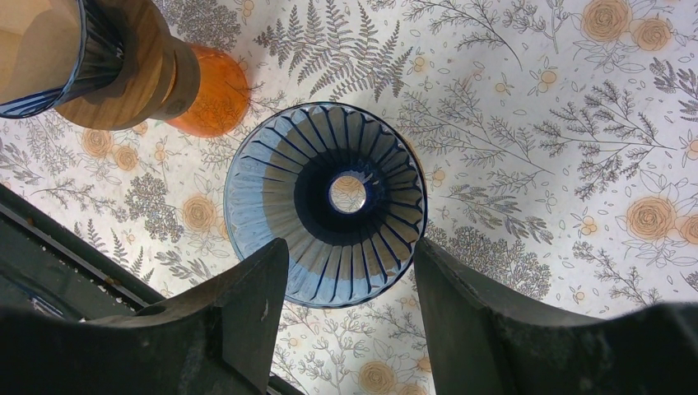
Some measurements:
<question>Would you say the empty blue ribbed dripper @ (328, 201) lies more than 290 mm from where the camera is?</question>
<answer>No.</answer>
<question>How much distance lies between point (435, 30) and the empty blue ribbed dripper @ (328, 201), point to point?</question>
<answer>Approximately 212 mm.</answer>
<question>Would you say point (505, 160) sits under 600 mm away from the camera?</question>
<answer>Yes.</answer>
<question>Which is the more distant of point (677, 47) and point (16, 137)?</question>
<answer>Point (16, 137).</answer>
